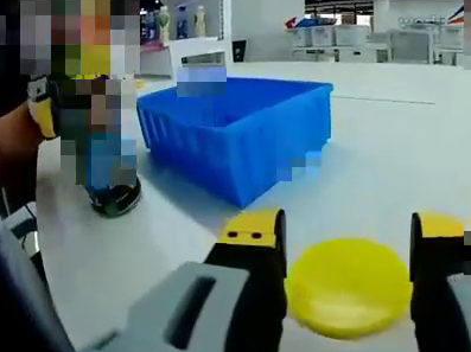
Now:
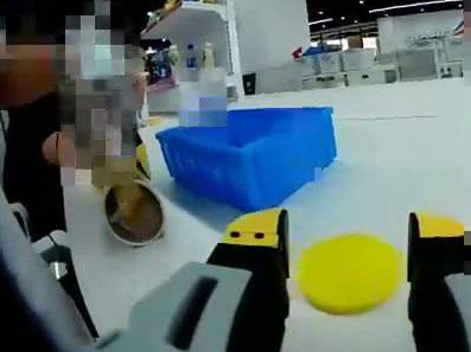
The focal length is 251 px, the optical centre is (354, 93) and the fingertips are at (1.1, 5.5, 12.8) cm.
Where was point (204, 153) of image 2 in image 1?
[185, 127]
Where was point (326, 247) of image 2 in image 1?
[326, 252]
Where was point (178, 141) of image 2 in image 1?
[156, 110]
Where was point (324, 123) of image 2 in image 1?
[321, 101]
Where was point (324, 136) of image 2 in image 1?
[320, 116]
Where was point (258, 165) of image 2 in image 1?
[245, 145]
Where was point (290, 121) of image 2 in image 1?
[284, 97]
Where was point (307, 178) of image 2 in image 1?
[299, 162]
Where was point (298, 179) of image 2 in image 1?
[289, 163]
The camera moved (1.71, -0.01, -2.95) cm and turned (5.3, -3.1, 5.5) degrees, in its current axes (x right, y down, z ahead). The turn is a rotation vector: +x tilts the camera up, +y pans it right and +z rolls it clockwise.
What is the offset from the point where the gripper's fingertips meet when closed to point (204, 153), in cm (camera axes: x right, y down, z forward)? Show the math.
Same point in image 1: (185, 127)
Lens distortion: too large to triangulate
Depth ≈ 21.5 cm
Right of the camera ≈ -15.1 cm
Down from the camera ≈ 6.0 cm
From the fingertips = (right, down, depth) − fingertips = (-15.1, 6.0, 21.5) − (1.1, 5.5, 12.8) = (-16.2, 0.5, 8.7) cm
Would the fingertips close on that exact spot? no
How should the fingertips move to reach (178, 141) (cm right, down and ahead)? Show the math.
Same point in image 1: (156, 110)
Lens distortion: too large to triangulate
Depth ≈ 23.8 cm
Right of the camera ≈ -20.7 cm
Down from the camera ≈ 5.6 cm
From the fingertips = (right, down, depth) − fingertips = (-20.7, 5.6, 23.8) − (1.1, 5.5, 12.8) = (-21.8, 0.1, 11.0) cm
Would the fingertips close on that exact spot? no
